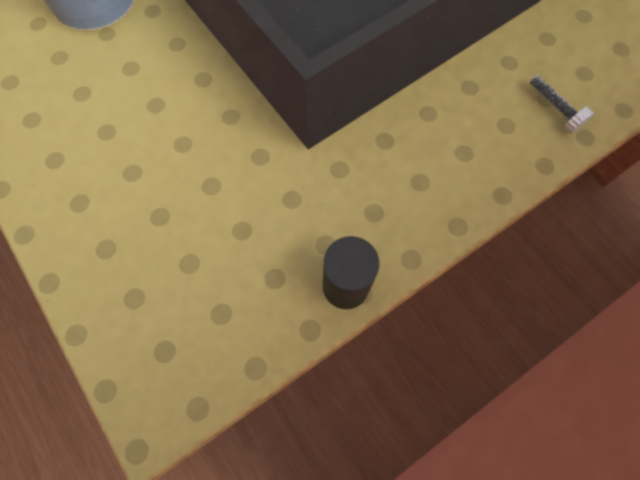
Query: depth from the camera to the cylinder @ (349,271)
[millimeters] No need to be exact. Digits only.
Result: 243
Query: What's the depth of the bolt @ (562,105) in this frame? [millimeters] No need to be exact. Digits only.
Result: 325
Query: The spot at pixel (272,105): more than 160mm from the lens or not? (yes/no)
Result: Yes
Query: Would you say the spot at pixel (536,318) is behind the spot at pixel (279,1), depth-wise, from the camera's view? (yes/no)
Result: Yes
